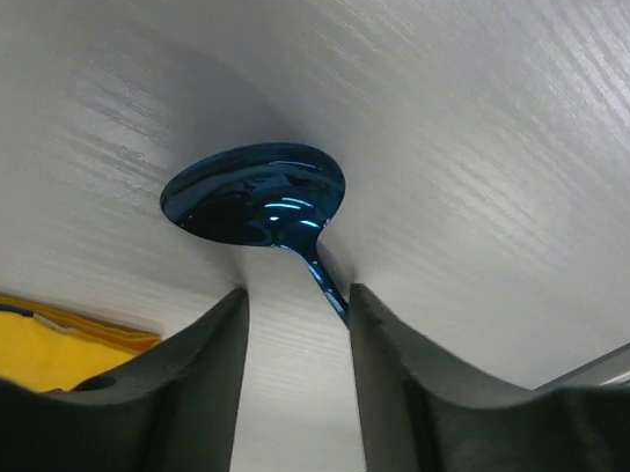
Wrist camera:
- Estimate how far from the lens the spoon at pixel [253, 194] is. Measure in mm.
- 111 millimeters.
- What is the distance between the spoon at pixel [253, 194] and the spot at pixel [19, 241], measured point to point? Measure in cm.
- 6.3 centimeters.
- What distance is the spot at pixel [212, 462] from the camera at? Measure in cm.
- 9.0 centimeters.
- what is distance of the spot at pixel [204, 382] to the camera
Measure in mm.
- 82 millimeters.
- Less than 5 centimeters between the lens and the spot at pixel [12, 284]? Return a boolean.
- False
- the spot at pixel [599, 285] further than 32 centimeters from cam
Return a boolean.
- False
